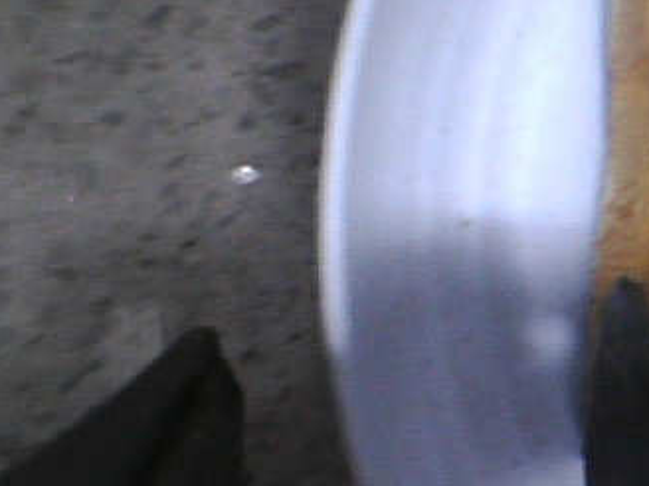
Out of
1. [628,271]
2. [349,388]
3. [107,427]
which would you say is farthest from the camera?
[628,271]

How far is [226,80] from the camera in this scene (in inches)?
5.81

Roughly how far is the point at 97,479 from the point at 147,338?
0.060m

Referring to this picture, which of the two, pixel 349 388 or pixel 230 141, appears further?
pixel 230 141

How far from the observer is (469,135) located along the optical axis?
0.148 m

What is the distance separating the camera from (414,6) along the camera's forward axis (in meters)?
0.133

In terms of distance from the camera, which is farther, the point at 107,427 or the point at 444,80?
the point at 444,80

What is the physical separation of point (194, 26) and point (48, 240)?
0.122ft

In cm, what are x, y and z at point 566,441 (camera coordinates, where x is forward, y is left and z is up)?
(15.7, -3.9, -3.2)

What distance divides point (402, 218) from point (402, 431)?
29 mm

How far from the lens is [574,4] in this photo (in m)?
0.153

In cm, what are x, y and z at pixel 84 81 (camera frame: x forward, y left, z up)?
(14.3, 3.4, 2.3)

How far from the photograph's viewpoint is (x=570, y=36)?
6.03 inches

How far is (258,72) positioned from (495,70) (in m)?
0.037

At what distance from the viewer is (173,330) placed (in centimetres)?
14.6

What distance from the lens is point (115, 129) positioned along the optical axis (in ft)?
0.473

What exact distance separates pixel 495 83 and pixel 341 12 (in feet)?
0.088

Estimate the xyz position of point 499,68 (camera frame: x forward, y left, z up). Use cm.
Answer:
(15.0, -2.8, 2.8)

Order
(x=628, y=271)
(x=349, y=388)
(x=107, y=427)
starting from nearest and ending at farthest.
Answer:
(x=107, y=427) < (x=349, y=388) < (x=628, y=271)

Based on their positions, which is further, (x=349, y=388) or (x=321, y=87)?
(x=321, y=87)

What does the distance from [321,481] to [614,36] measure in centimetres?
8.3

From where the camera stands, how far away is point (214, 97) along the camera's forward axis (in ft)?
0.483

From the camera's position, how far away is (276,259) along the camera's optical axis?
15.0 centimetres
